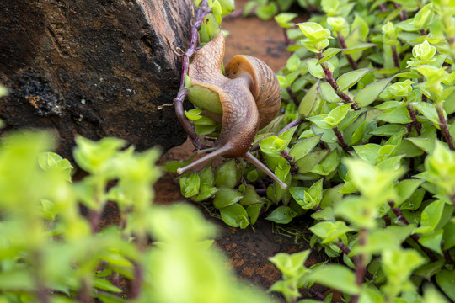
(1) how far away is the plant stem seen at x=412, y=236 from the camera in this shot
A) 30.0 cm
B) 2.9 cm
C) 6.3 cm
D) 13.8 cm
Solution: A
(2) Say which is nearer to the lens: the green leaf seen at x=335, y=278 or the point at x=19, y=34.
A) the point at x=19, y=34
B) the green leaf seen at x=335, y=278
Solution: B
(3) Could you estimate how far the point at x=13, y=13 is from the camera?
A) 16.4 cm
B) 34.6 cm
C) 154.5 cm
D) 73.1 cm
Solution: B
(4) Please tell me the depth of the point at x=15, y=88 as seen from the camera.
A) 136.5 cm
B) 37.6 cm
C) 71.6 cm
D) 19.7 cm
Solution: B
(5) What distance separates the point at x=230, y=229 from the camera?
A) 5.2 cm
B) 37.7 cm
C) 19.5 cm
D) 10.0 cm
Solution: B
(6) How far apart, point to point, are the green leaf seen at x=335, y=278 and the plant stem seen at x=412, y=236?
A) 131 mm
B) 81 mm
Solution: B
